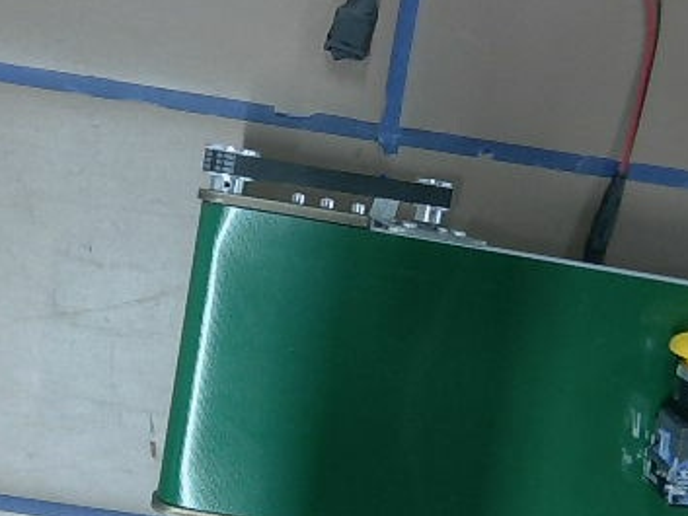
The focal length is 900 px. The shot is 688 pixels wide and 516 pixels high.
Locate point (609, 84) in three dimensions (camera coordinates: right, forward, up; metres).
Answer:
(0.140, 0.492, 0.091)

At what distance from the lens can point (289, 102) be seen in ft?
1.587

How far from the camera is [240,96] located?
1.581 ft

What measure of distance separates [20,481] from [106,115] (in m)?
0.212

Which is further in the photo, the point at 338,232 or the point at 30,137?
the point at 30,137

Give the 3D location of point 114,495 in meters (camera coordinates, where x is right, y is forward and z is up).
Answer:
(-0.131, 0.503, -0.136)

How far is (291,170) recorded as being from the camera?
428mm

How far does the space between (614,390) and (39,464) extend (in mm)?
313

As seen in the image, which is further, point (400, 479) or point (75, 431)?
point (75, 431)

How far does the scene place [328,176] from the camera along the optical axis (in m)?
0.433

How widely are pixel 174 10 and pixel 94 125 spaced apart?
0.073 metres

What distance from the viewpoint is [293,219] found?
0.418 metres

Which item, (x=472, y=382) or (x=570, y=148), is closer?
(x=472, y=382)

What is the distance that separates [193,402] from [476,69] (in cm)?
22.8

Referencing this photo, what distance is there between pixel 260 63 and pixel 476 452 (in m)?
0.229

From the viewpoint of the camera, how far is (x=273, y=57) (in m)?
0.481

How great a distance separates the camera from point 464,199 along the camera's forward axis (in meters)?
0.495

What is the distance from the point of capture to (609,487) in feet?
1.452

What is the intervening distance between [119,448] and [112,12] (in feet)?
0.779

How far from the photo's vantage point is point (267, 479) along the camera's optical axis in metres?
0.429

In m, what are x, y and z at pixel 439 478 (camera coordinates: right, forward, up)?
(0.046, 0.435, -0.107)
